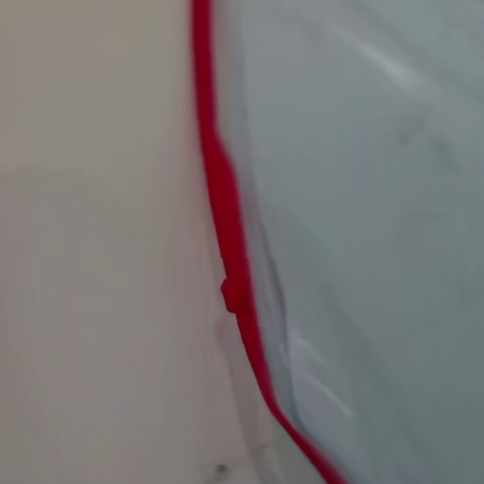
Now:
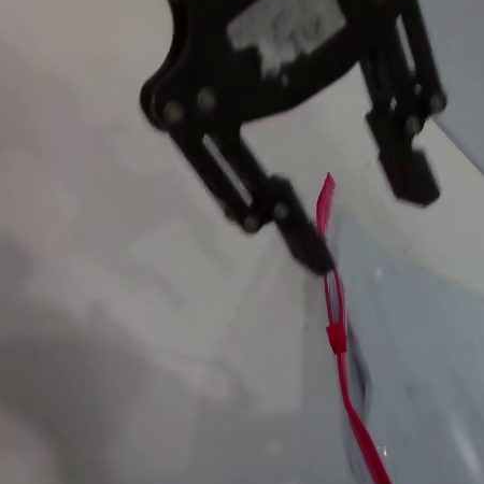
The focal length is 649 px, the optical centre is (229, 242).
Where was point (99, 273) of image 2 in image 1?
out of view
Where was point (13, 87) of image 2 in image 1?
out of view
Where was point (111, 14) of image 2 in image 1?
out of view
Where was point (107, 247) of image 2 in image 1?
out of view
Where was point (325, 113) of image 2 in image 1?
out of view
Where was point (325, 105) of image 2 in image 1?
out of view
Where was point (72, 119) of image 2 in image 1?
out of view
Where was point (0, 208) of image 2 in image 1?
out of view
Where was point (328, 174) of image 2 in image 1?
out of view
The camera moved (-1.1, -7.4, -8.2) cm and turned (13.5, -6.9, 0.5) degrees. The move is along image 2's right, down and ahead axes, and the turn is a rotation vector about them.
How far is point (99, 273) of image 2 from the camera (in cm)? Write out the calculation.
Match in image 1: out of view, so can't triangulate
Depth by eye ≈ 38.0 cm
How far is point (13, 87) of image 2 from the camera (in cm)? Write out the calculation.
Match in image 1: out of view, so can't triangulate
Depth by eye ≈ 48.3 cm
